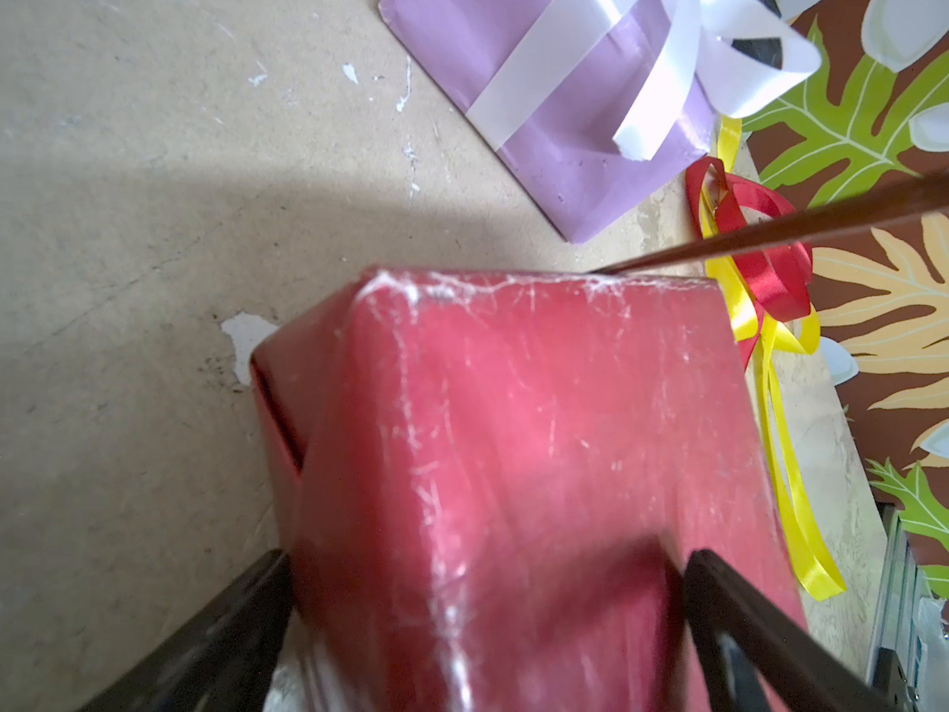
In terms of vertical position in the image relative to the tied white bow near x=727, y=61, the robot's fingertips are further down.
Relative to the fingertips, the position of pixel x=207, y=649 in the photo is lower.
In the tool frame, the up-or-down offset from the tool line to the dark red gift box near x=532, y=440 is 40 mm up.
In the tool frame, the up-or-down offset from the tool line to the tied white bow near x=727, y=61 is 109 mm up.
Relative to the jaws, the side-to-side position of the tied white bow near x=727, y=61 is 89 mm right.
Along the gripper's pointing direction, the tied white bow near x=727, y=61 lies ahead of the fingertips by 122 mm.
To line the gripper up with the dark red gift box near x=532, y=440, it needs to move 7 mm right.
